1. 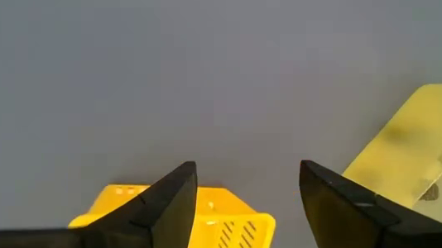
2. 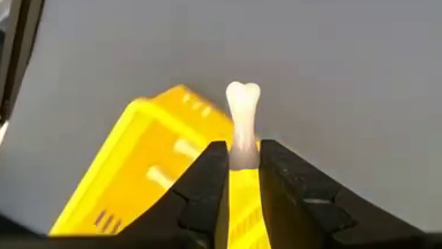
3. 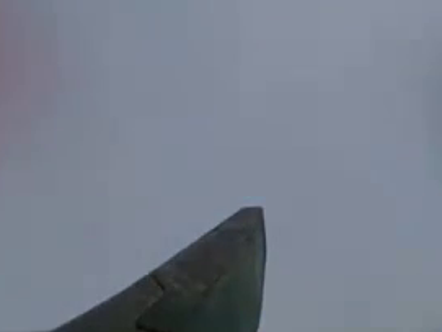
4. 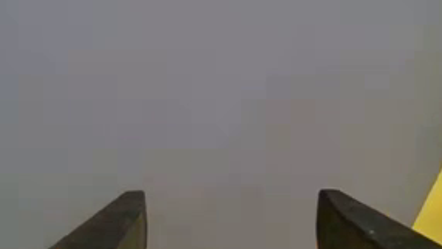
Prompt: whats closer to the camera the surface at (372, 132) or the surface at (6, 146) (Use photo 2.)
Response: surface at (372, 132)

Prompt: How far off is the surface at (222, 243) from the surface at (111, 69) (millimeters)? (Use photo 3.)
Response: 228

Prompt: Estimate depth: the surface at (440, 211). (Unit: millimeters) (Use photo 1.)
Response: 260

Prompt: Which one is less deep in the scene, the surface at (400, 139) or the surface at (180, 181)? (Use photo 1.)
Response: surface at (180, 181)

